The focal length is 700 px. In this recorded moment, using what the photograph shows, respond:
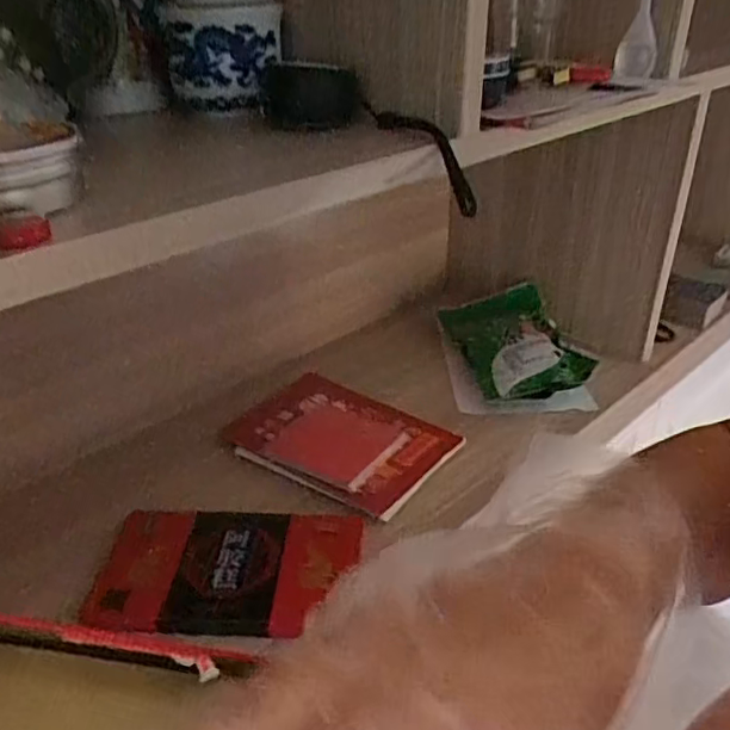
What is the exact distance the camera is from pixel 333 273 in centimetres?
82.8

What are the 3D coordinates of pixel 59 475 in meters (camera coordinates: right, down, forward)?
(-0.273, 0.098, 0.622)

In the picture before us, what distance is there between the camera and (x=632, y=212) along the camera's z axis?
2.639 ft

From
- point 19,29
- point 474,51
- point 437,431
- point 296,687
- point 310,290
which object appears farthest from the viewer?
point 310,290

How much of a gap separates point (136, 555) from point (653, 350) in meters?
0.63

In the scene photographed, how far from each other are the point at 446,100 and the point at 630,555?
556 mm

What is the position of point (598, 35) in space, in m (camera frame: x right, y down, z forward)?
(0.241, -0.340, 0.720)

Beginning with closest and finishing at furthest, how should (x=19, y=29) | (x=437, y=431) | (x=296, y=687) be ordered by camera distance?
(x=296, y=687), (x=19, y=29), (x=437, y=431)

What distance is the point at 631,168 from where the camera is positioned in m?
0.75

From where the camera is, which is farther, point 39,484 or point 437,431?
point 437,431

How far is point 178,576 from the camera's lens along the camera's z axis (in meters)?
0.53

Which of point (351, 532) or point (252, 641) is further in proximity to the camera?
point (351, 532)

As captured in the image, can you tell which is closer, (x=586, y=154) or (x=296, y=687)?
(x=296, y=687)

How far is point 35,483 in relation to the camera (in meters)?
0.61

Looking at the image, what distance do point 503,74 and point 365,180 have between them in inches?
6.45

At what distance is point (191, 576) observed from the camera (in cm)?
52.7

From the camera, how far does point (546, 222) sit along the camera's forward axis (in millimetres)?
801

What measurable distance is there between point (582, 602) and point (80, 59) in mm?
465

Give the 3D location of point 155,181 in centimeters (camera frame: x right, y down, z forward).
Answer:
(-16.3, -14.3, 54.4)

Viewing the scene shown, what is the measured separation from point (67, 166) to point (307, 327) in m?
0.56

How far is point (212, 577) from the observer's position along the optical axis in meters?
0.53

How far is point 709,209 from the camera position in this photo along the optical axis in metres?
1.03

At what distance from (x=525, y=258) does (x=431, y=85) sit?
0.30m
